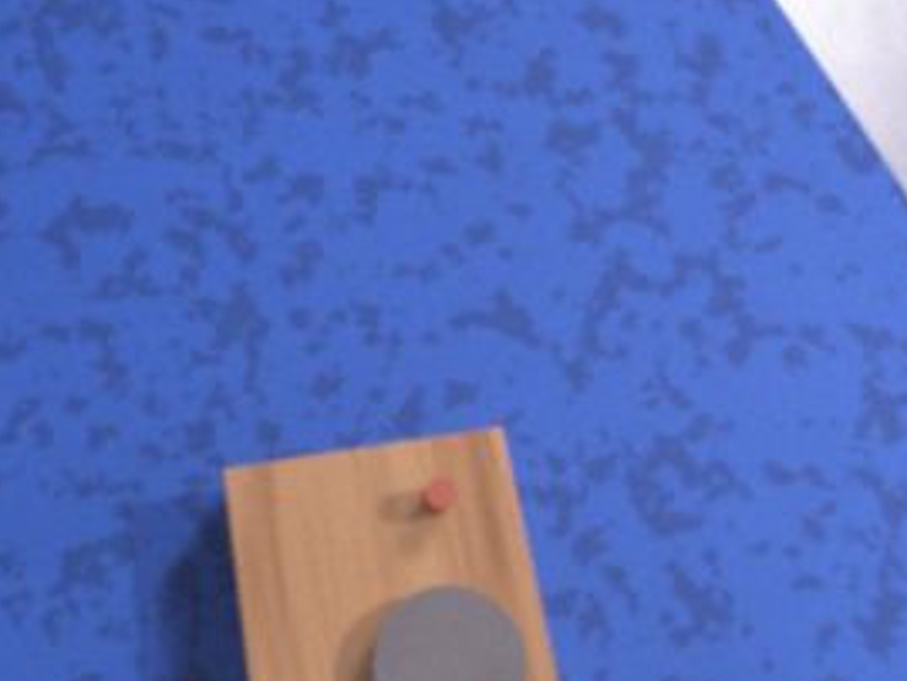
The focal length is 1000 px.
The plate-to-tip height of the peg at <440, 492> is 9 mm.
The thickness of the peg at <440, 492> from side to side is 7 mm.
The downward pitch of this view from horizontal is 68°.
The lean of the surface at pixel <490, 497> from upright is 90°.
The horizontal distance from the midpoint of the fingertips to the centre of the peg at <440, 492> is 53 mm.
